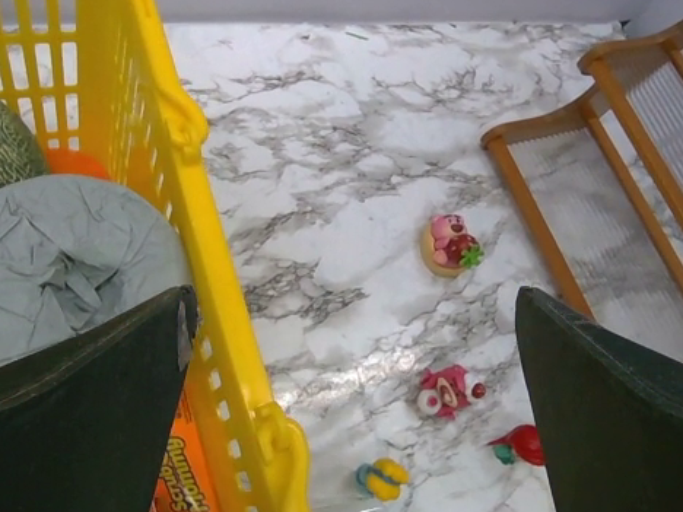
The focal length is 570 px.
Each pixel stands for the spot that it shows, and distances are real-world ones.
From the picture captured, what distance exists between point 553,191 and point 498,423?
29.1 cm

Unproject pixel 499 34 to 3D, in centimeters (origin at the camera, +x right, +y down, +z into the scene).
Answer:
(21.7, -30.4, 75.5)

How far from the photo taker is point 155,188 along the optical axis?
12.93 inches

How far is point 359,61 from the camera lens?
65.9 cm

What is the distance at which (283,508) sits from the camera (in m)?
0.239

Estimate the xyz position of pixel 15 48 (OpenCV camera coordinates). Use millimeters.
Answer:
(-222, -141, 393)

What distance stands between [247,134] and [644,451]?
540 millimetres

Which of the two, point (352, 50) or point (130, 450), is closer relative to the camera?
point (130, 450)

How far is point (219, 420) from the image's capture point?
0.963 ft

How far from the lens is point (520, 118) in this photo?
2.310 feet

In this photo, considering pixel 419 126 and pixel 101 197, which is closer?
pixel 101 197

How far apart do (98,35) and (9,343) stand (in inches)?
8.80

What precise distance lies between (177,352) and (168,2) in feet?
1.767

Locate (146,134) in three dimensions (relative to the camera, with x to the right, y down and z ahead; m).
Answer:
(-0.110, -0.069, 0.326)

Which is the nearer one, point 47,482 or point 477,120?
point 47,482

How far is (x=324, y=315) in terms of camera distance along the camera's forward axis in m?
0.532

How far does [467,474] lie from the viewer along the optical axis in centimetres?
51.8

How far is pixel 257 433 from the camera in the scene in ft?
0.802

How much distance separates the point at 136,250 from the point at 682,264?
2.091 feet

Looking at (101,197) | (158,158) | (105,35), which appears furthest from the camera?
(105,35)

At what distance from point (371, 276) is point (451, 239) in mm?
86

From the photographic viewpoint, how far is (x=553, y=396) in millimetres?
116

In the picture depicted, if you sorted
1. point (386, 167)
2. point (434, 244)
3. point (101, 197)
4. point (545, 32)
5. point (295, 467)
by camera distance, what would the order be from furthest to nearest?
point (545, 32)
point (386, 167)
point (434, 244)
point (101, 197)
point (295, 467)
